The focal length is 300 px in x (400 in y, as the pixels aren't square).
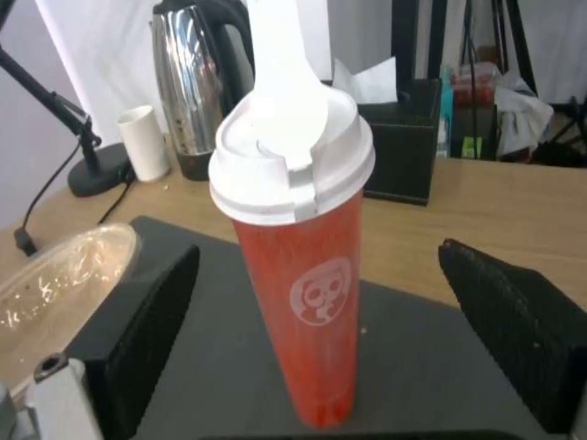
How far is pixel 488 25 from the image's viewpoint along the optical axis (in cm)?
202.6

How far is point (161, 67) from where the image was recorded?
49.1 cm

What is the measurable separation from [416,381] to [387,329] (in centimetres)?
4.6

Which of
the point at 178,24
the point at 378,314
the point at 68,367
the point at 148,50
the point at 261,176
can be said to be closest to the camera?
the point at 68,367

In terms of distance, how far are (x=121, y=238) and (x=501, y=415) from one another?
0.397 m

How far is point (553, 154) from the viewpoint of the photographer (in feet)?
5.372

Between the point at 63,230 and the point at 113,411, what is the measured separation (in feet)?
1.885

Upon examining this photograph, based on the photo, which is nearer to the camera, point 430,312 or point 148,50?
point 430,312

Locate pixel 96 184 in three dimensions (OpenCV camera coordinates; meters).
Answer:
(-0.390, -0.053, 0.579)

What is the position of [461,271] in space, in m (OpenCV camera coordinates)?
(0.061, 0.014, 0.108)

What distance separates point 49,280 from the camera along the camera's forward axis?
1.123 ft

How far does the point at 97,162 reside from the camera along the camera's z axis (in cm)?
61.7

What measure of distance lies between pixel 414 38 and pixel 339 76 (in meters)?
0.225

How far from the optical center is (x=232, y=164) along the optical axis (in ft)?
0.461

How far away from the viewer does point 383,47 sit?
2.085 feet

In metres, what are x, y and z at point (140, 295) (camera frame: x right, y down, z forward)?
(-0.046, 0.017, 0.089)

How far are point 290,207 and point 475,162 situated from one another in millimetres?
441

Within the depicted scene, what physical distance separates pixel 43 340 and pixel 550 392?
418 millimetres

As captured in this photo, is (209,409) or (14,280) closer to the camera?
(209,409)

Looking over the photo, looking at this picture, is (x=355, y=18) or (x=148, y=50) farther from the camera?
(x=148, y=50)

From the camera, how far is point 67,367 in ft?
0.219

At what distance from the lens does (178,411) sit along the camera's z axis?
0.271 meters

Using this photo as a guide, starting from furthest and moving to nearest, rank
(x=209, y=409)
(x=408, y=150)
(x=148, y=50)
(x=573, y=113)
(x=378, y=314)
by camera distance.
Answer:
(x=573, y=113) > (x=148, y=50) > (x=408, y=150) > (x=378, y=314) > (x=209, y=409)
